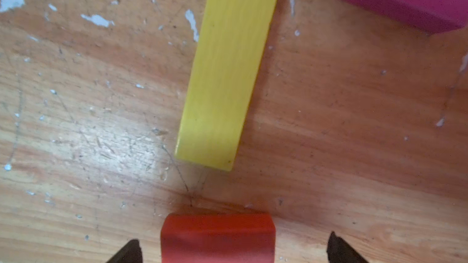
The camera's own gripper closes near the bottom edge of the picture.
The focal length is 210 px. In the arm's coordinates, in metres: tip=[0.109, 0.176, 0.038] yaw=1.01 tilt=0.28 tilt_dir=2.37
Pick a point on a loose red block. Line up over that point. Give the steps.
Loose red block: pixel (218, 248)
Spot straight below the gripper: (235, 230)
Offset right in the picture ≈ -0.009 m
Offset up in the picture ≈ -0.009 m
Picture right, in the arm's axes = (cos(yaw), sin(yaw)) = (cos(1.01), sin(1.01)) = (0.532, 0.847)
Picture up, in the arm's axes = (-sin(yaw), cos(yaw)) = (-0.847, 0.532)
Move = offset right * picture right + offset up * picture up = -0.009 * (0.532, 0.847) + (-0.009) * (-0.847, 0.532) = (0.003, -0.012) m
New position = tip + move = (0.109, 0.176) + (0.003, -0.012) = (0.112, 0.164) m
Distance to move = sqrt(0.003^2 + (-0.012)^2) = 0.012 m
Already lined up (within 0.02 m)? 0.012 < 0.02, so yes
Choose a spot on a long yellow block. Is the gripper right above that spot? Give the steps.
Long yellow block: pixel (227, 63)
Spot straight below the gripper: (235, 230)
Offset right in the picture ≈ -0.004 m
Offset up in the picture ≈ 0.078 m
Picture right, in the arm's axes = (cos(yaw), sin(yaw)) = (cos(1.01), sin(1.01)) = (0.532, 0.847)
Picture up, in the arm's axes = (-sin(yaw), cos(yaw)) = (-0.847, 0.532)
Move = offset right * picture right + offset up * picture up = -0.004 * (0.532, 0.847) + 0.078 * (-0.847, 0.532) = (-0.068, 0.038) m
New position = tip + move = (0.109, 0.176) + (-0.068, 0.038) = (0.041, 0.214) m
Distance to move = sqrt((-0.068)^2 + 0.038^2) = 0.078 m
Lined up (within 0.02 m)? 0.078 >= 0.02, so no
